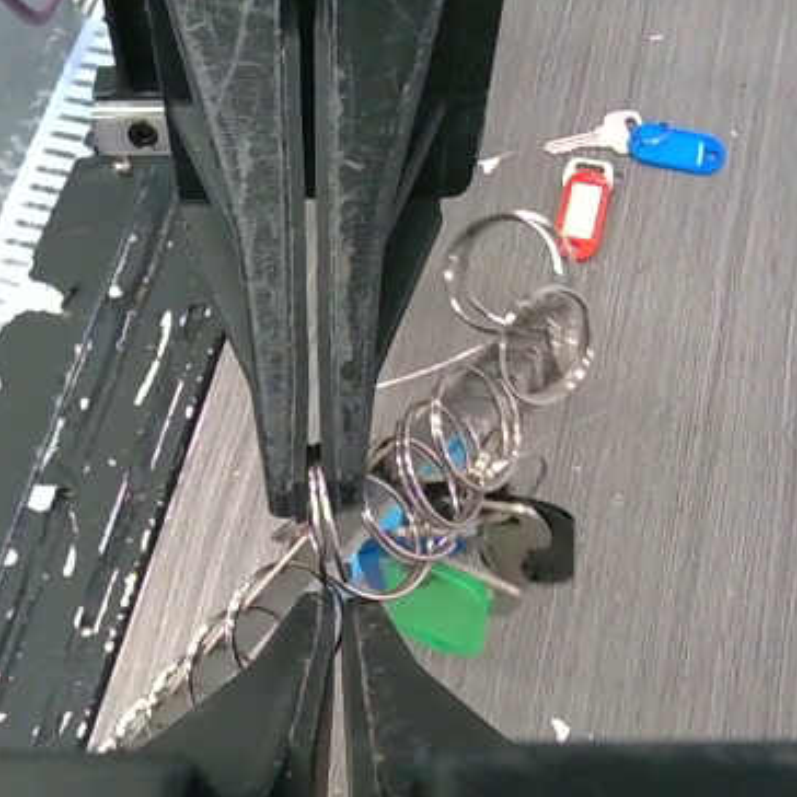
Which direction, left or right, would you tug the red-tagged key near column 587, row 178 to get it farther from the middle of the image?
Right.
I want to add a text label beside the red-tagged key near column 587, row 178 on its side facing the gripper. Should it go to the right or left of the red-tagged key near column 587, row 178?
Left.
